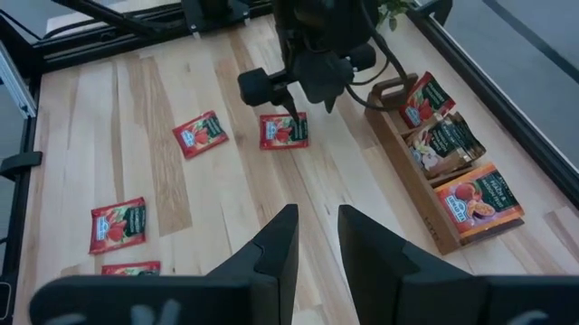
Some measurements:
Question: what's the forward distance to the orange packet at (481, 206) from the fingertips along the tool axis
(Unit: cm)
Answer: 20.0

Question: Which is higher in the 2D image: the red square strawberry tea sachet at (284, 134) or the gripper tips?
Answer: the red square strawberry tea sachet at (284, 134)

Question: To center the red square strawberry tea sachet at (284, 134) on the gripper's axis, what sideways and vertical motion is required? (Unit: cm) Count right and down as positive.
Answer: -2.1, 6.2

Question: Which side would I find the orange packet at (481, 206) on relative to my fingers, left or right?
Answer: right

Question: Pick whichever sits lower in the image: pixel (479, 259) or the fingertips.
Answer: pixel (479, 259)

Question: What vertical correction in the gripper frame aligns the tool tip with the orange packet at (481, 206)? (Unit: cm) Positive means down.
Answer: 10.6

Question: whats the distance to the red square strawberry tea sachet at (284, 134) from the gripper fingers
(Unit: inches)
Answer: 14.2

